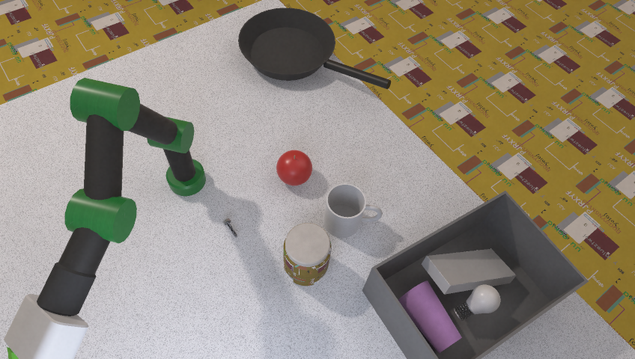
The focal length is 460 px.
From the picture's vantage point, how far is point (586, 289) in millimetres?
1555

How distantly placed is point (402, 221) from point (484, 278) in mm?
198

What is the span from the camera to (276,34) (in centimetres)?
119.8

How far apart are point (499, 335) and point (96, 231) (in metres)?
0.685

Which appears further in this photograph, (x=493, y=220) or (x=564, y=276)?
(x=493, y=220)

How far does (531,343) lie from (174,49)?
102.5 centimetres

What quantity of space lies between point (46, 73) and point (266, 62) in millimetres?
1298

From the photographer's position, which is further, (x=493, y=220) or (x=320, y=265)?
(x=493, y=220)

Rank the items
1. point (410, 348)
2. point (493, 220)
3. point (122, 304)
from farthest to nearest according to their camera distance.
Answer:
point (493, 220) → point (122, 304) → point (410, 348)

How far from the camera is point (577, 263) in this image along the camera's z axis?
1605 millimetres

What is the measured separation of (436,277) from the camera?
778 mm

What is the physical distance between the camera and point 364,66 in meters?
2.060

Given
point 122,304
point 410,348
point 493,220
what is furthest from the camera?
point 493,220

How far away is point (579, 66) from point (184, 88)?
189.7cm

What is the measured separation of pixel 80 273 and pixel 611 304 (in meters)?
1.637

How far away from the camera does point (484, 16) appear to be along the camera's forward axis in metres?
2.294

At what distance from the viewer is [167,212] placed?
0.912 metres

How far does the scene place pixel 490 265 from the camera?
837 mm

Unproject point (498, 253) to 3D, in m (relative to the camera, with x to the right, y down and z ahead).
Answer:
(0.357, 0.147, 0.901)

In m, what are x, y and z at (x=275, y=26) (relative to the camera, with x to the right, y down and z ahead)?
(-0.110, -0.405, 1.207)

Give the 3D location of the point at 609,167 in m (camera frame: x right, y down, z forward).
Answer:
(1.175, -0.047, 1.835)

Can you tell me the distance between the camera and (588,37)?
2.251 meters
